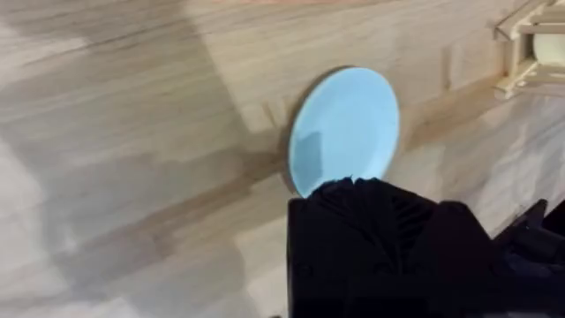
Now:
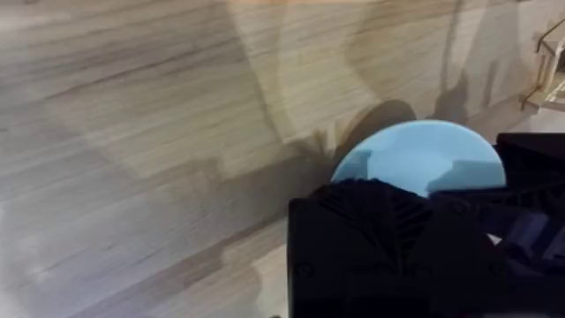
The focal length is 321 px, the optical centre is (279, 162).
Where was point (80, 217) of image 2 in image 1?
[56, 165]
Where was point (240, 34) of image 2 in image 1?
[185, 17]
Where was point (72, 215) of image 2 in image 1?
[49, 162]
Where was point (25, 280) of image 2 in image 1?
[12, 215]
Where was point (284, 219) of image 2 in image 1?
[244, 185]
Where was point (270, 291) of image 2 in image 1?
[239, 255]
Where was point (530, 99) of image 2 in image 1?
[498, 85]
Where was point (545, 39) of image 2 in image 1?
[499, 26]
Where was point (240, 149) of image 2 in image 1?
[192, 116]
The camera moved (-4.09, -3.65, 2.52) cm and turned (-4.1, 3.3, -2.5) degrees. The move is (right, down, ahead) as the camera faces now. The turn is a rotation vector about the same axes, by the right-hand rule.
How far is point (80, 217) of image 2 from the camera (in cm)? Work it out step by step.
Same point in image 1: (56, 165)
Lens distortion: small
Without the rotation = (56, 165) rotated by (4.1, -3.3, 2.5) degrees = (27, 131)
Shift in y = 131 - 217 = -86 px
Pixels from centre = 131 - 162 = -31 px
Depth = (focal length * move down - pixels from centre * move ahead) / shift = (321 * (-3.65) - (-31) * 2.52) / (-86) = (-1171.65 - (-78.12)) / (-86) = -1093.53 / (-86) = 12.7 cm
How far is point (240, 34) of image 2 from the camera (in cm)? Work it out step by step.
Same point in image 1: (185, 17)
Lens distortion: small
Without the rotation = (185, 17) rotated by (4.1, -3.3, 2.5) degrees = (168, -19)
Shift in x = 168 - 240 = -72 px
Pixels from centre = 168 - 279 = -111 px
Depth = (focal length * move right - pixels from centre * move ahead) / shift = (321 * (-4.09) - (-111) * 2.52) / (-72) = (-1312.89 - (-279.72)) / (-72) = -1033.17 / (-72) = 14.3 cm
